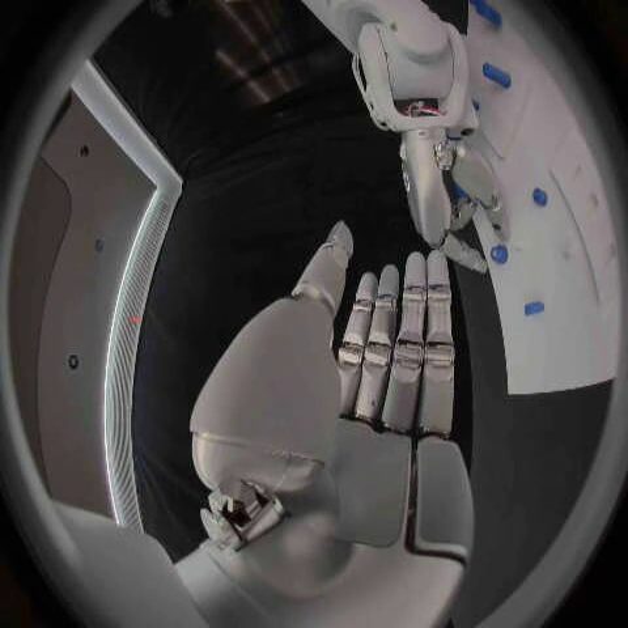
- At what distance from the camera does the point at [334, 190] appear? I need it in inches. Don't use digits.
- Thirty-two inches
- Depth check: is the point at [373, 216] in front of the point at [234, 225] from the camera's point of view? (Y/N)
- Y
- Depth to the point at [292, 117], please. I need it in inches. Don't use digits.
- Forty-one inches
- Depth reading at the point at [161, 380]? I need it in inches. Don't use digits.
- Thirty-two inches
- Camera distance of the point at [302, 249]? I need it in inches. Don't use digits.
- Thirty inches
- depth from camera for the point at [238, 266]
I need it in inches. Don't use digits.
- Thirty-three inches
- Measure how far the point at [292, 117] and the point at [373, 216] are from each other. I need it in inches. Don't use digits.
- Forty inches
- need distance the point at [234, 225] to the point at [238, 266]
I need it in inches. Don't use digits.
- Nine inches
